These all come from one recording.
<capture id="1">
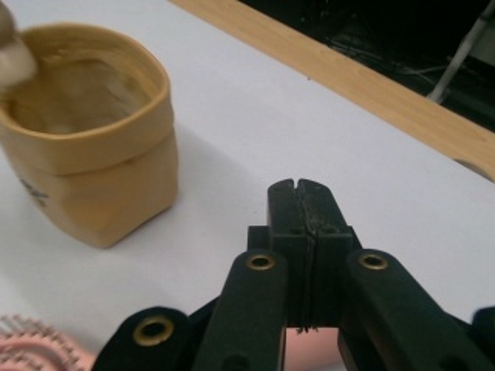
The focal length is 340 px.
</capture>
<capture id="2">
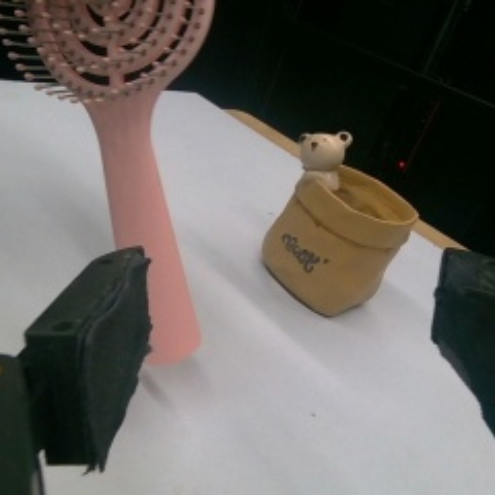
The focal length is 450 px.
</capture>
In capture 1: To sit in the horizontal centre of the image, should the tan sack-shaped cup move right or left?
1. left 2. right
2
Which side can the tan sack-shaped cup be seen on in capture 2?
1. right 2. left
1
